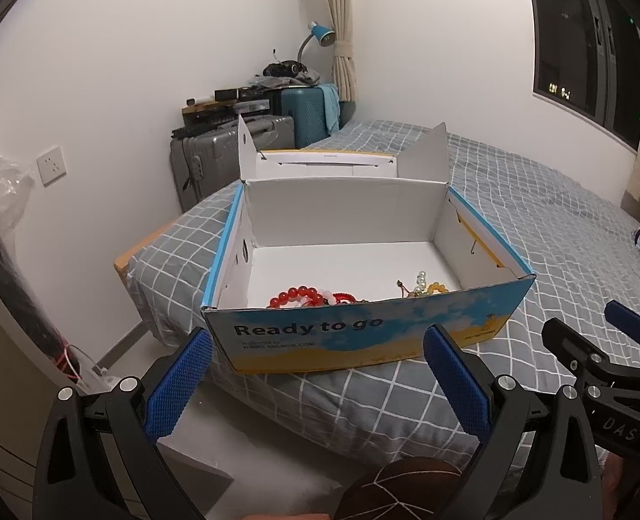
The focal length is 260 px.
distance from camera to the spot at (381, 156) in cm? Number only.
60.4
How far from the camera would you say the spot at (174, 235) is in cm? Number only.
45.3
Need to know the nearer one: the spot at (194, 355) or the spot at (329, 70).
spot at (194, 355)
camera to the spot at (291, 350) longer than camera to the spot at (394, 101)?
No
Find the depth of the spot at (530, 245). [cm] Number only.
47.7
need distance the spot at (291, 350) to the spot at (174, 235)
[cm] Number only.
36.2
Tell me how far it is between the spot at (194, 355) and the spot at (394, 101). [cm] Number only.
145.1
